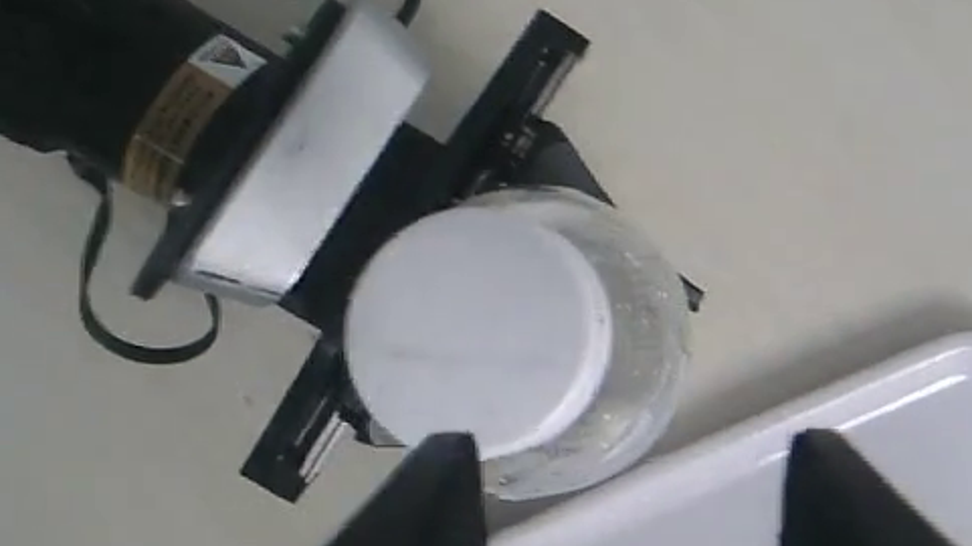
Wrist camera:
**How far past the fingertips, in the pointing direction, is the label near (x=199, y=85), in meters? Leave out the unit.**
0.172

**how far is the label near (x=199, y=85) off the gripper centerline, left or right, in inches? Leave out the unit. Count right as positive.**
-4.6

